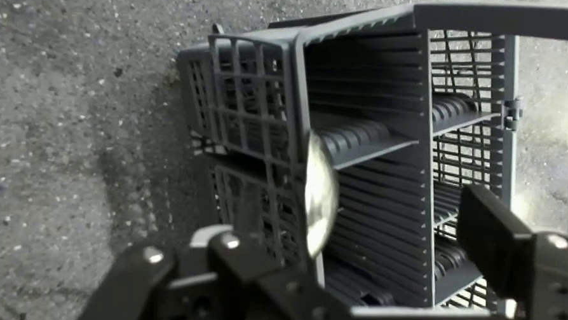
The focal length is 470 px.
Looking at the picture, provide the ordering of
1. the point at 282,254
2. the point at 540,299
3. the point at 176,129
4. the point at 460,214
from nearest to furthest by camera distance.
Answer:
the point at 540,299 < the point at 460,214 < the point at 282,254 < the point at 176,129

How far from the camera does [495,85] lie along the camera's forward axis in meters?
0.259

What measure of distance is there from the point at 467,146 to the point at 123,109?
200 millimetres

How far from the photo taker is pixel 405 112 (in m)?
0.229

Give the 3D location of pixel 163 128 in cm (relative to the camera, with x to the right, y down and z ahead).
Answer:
(-7.1, -1.8, 27.3)

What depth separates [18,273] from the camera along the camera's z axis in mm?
239

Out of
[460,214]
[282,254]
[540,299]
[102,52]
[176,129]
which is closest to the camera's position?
[540,299]

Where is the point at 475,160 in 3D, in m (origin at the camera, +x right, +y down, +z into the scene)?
(0.116, 0.000, 0.286)

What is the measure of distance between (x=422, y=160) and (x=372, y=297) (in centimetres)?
9.0

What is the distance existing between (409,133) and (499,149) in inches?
2.81

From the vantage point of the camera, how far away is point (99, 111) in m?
0.250

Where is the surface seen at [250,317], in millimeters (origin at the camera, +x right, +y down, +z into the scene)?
(-7, 34, 100)

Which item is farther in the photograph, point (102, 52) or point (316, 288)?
point (102, 52)

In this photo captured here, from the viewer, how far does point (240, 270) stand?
0.106 meters

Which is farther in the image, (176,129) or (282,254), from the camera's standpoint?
(176,129)

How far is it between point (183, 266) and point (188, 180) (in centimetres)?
17.5

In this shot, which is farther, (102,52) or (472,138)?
(472,138)

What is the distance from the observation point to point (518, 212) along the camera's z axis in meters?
0.546

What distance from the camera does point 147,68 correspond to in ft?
0.857

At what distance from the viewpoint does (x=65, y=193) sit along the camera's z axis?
24.6cm

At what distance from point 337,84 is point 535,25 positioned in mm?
111

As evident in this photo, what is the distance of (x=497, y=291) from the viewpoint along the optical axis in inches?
5.43
